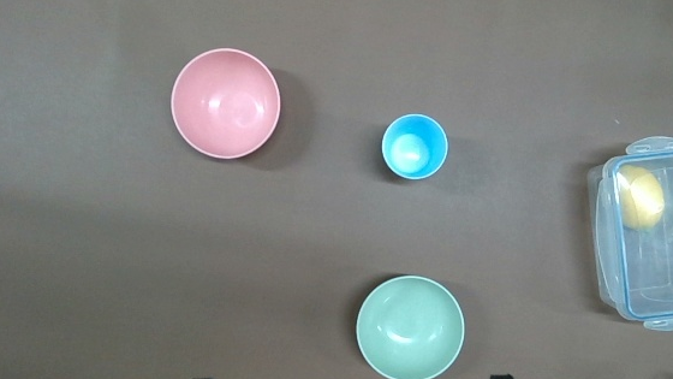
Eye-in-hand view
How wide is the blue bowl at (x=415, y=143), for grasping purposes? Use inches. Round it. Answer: The width across the blue bowl at (x=415, y=143) works out to 3 in.
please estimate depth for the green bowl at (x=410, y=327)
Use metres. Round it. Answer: Seen from the camera, the green bowl at (x=410, y=327) lies at a depth of 0.62 m.
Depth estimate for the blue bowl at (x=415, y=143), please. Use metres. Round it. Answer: The blue bowl at (x=415, y=143) lies at roughly 0.61 m from the camera.
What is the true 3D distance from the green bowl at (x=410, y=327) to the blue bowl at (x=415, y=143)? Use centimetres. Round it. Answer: Taking depth into account, the green bowl at (x=410, y=327) and the blue bowl at (x=415, y=143) are 25 cm apart.
